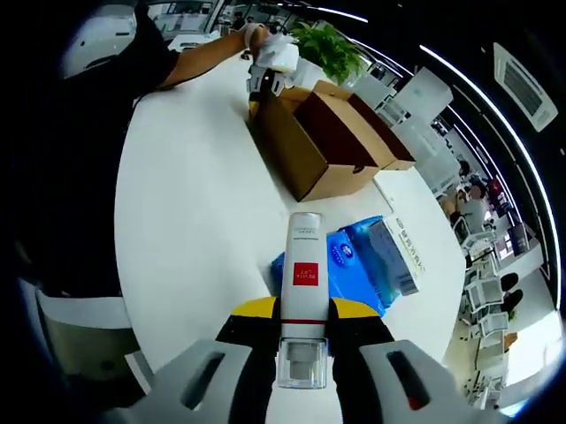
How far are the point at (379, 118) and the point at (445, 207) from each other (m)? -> Straight line: 2.475 meters.
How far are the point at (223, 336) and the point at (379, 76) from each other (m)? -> Straight line: 6.393 meters.
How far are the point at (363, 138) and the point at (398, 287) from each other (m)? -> Straight line: 0.326 meters.
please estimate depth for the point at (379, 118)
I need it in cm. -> Roughly 45.3 centimeters from the viewpoint.
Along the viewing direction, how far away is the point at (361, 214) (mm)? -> About 383 millimeters.
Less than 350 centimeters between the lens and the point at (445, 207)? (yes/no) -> Yes
